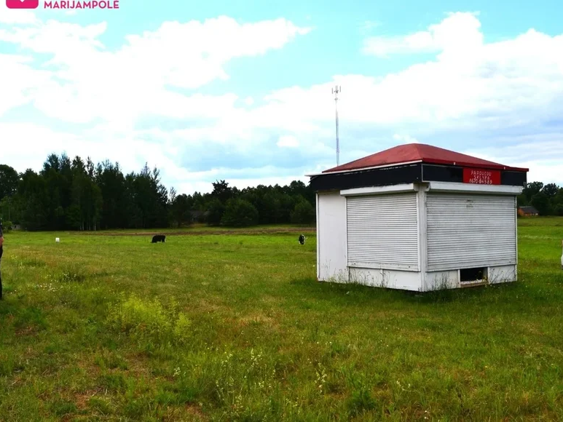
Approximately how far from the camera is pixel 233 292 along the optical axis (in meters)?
12.1

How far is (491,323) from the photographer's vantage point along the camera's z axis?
28.6 feet

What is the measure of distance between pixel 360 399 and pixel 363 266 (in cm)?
780

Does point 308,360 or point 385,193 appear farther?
point 385,193

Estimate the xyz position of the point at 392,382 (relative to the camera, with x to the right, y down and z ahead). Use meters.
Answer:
(1.22, 1.89, 5.49)

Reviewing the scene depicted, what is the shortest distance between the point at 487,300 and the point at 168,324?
700 centimetres

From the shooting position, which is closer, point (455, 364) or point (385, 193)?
point (455, 364)

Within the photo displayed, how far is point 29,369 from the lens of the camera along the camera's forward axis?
5.83 m

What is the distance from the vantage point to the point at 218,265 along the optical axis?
19002mm

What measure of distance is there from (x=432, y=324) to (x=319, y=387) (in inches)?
156

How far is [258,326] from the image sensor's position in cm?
833

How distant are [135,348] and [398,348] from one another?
3.64 m

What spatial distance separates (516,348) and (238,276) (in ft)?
32.0

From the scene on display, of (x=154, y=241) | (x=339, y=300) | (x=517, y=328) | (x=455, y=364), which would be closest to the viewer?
(x=455, y=364)

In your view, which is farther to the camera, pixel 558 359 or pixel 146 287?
pixel 146 287

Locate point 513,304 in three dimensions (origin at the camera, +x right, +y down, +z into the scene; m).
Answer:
(4.86, 1.96, 10.41)

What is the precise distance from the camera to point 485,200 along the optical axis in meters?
12.6

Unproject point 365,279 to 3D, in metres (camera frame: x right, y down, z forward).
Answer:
(2.12, 1.72, 12.61)

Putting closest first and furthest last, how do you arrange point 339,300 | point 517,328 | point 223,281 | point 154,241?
point 517,328 → point 339,300 → point 223,281 → point 154,241

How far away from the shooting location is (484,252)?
12441 millimetres

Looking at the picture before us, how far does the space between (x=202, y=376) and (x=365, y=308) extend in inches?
210

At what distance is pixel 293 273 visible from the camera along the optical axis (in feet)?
53.9

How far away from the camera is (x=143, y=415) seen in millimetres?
4688
